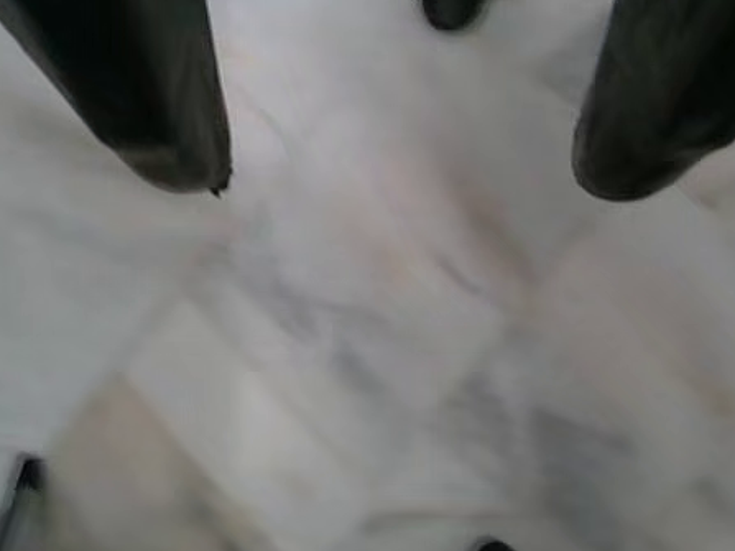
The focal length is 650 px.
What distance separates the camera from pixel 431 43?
60.5 centimetres

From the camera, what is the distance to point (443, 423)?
666mm

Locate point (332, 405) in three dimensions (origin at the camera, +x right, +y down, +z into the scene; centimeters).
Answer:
(-3.4, 12.9, 65.8)

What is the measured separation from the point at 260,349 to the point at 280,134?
0.693 ft

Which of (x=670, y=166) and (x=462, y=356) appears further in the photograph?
(x=462, y=356)

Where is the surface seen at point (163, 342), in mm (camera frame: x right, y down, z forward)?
(-204, 67, 661)

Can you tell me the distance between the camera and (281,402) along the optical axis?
65.9 cm

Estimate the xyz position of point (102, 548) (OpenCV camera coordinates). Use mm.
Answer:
(-289, 298, 726)

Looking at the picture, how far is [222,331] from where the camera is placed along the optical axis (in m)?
0.650

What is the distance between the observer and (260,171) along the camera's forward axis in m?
0.626

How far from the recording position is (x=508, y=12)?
602mm

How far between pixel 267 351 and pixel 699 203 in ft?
1.574

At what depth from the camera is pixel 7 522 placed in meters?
0.694

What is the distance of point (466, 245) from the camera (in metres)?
0.640

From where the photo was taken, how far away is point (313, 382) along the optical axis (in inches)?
25.74

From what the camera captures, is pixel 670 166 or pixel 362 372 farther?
pixel 362 372

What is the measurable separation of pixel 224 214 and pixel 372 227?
14.4 centimetres

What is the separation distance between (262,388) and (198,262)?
0.141 metres

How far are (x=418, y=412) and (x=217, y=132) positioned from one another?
59.0 centimetres

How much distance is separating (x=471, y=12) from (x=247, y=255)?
0.312 m
